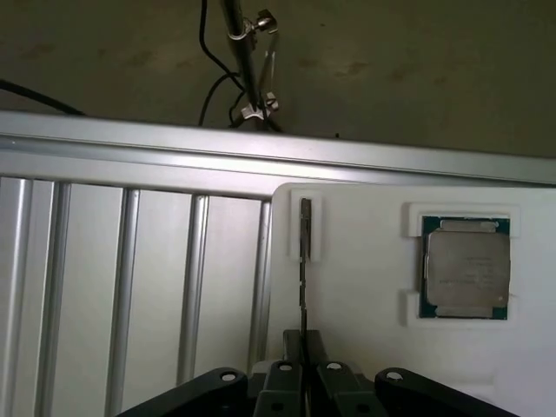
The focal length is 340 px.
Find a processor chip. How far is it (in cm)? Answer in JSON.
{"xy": [466, 251], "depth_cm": 16.9}
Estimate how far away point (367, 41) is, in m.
1.05
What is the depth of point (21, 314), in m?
0.19
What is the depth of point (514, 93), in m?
1.05
